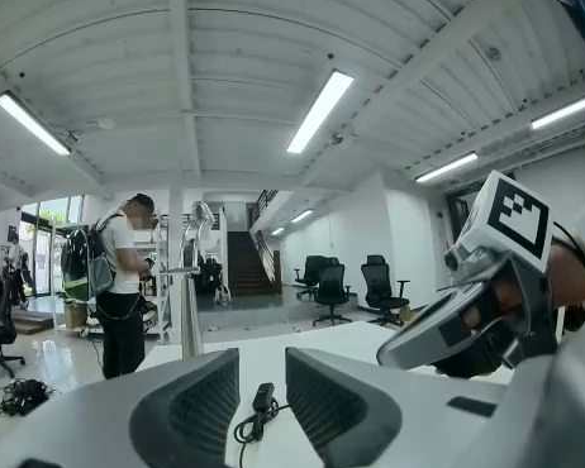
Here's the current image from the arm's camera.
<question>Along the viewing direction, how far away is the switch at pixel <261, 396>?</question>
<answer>0.24 metres</answer>
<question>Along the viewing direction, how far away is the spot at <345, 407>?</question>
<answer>0.06 metres</answer>
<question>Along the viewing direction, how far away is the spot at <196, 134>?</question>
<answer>2.19 metres</answer>
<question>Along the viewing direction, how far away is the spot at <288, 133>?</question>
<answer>2.50 metres</answer>
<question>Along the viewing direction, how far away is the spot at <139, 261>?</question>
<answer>0.89 metres</answer>
